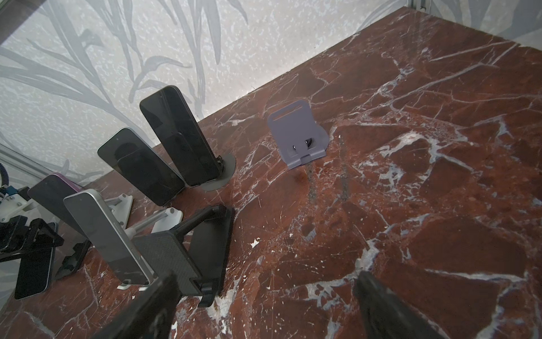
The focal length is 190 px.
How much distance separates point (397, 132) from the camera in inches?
10.08

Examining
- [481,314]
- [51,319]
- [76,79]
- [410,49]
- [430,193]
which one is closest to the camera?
[481,314]

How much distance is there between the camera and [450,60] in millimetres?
282

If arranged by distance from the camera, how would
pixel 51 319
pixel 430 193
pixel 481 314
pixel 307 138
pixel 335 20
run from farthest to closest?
pixel 335 20
pixel 51 319
pixel 307 138
pixel 430 193
pixel 481 314

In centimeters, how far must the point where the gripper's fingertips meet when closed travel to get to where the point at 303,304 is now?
13.2

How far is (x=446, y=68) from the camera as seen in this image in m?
0.278

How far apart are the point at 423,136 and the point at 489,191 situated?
0.272 feet

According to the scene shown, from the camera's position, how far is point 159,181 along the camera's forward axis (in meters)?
0.378

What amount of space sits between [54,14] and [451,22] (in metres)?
0.778

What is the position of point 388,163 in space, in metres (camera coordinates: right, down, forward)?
(0.155, -0.009, 0.237)

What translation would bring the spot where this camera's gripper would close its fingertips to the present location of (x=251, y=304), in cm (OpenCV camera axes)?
(-1.3, 9.1, 12.3)

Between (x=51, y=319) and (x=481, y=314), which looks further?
(x=51, y=319)

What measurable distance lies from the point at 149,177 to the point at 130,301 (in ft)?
0.633

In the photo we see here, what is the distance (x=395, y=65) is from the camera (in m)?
0.328

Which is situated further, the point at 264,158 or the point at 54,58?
the point at 54,58

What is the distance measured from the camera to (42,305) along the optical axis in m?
0.398

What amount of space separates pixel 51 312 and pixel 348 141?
0.624 metres

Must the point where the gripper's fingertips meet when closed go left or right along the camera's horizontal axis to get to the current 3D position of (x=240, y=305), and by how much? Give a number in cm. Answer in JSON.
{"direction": "left", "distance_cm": 2.6}

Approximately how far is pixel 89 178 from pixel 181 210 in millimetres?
627

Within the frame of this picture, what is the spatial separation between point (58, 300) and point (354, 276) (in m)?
0.561

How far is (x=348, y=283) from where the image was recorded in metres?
0.187

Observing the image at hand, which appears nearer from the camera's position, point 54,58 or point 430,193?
point 430,193

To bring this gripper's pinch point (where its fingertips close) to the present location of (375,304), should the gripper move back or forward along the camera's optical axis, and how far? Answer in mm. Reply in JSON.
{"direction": "back", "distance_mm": 17}

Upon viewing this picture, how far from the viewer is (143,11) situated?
42.1cm

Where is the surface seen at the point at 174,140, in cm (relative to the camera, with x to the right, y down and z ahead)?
(-14.1, -4.4, 30.2)

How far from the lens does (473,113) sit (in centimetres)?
22.5

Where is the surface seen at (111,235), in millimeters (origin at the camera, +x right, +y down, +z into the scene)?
(-200, 79, 251)
